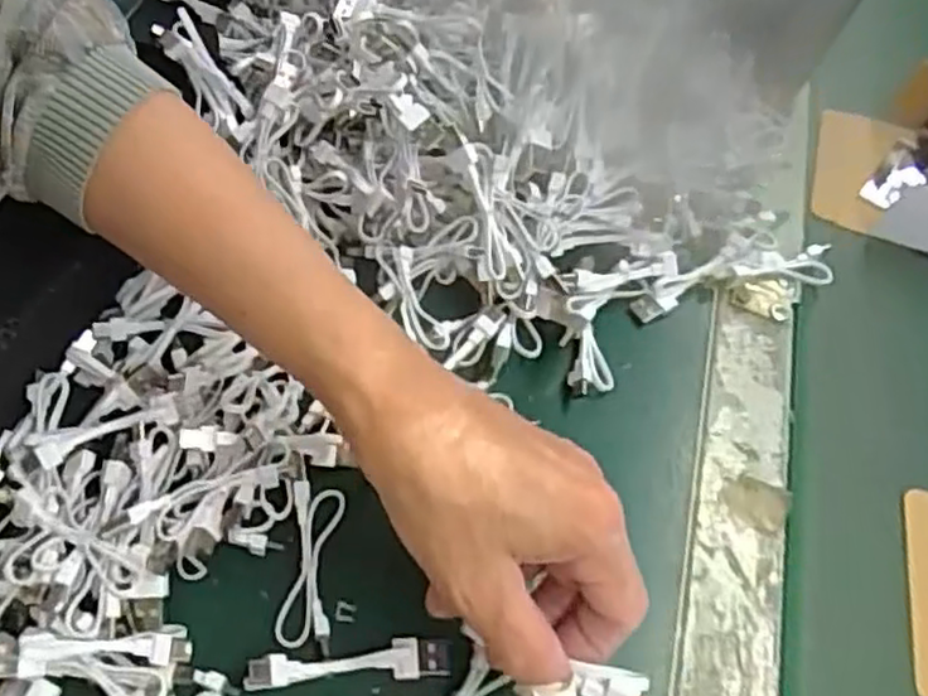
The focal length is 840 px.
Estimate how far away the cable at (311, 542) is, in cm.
35.3
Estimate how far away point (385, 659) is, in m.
0.32
